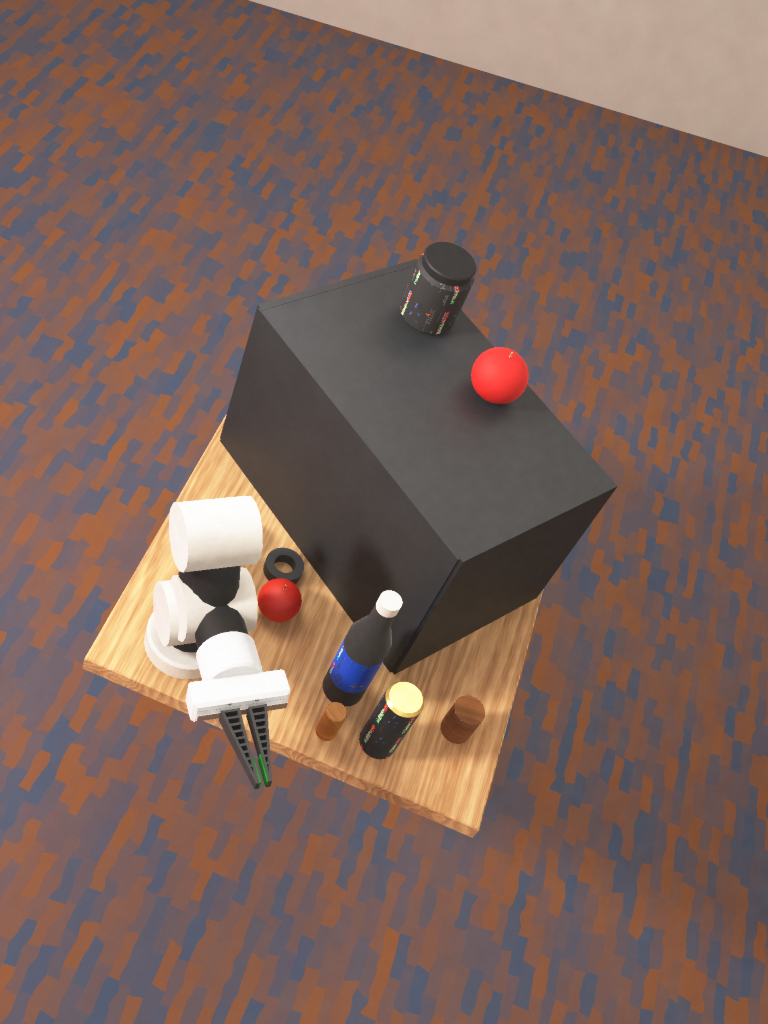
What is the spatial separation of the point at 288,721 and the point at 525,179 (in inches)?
107.26

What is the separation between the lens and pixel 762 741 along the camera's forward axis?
9.071ft

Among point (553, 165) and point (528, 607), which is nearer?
point (528, 607)

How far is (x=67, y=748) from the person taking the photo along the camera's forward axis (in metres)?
2.263

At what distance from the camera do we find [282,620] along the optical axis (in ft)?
5.442

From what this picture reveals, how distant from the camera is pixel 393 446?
61.09 inches

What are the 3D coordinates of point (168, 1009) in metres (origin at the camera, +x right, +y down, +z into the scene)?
(-0.373, 0.862, 2.037)

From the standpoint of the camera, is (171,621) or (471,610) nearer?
(171,621)

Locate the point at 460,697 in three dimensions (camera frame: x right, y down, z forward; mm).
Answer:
(106, 257, 1627)

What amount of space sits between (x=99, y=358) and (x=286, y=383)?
1.366 meters

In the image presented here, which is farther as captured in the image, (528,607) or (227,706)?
(528,607)

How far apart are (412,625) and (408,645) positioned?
45 millimetres

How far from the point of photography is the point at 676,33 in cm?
405.8

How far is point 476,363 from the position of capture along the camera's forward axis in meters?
1.626

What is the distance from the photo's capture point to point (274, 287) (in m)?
3.207

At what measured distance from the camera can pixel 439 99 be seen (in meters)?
4.005

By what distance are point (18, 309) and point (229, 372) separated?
0.535 meters
